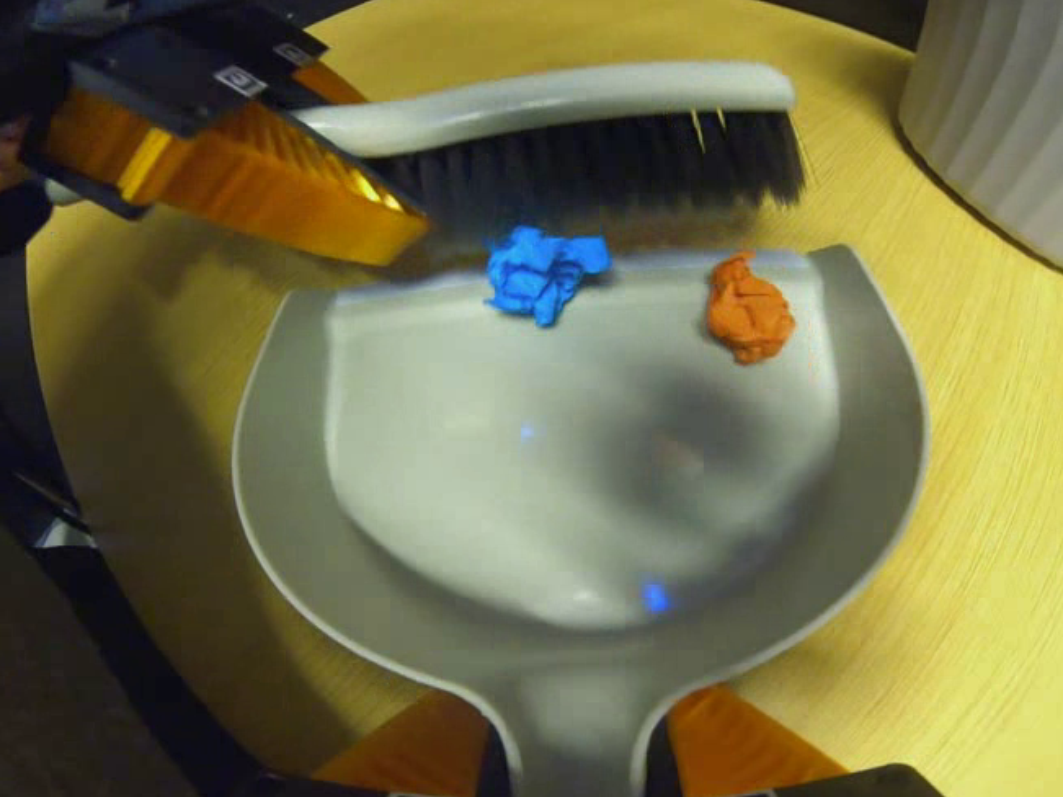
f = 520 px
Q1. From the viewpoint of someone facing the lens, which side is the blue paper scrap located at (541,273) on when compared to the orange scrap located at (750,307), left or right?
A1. Right.

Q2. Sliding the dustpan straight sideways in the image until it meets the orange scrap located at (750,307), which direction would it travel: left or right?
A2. Right.

